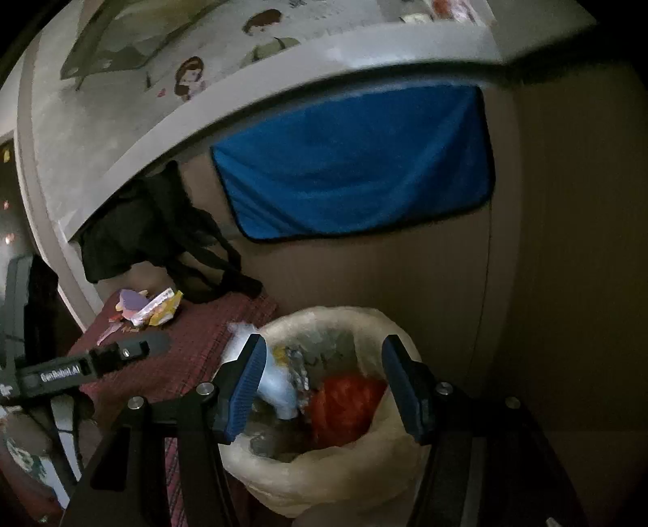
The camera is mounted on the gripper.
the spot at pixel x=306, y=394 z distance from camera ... 30 cm.
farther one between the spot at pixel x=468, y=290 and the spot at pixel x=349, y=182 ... The spot at pixel x=468, y=290.
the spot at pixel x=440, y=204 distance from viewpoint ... 27 cm.
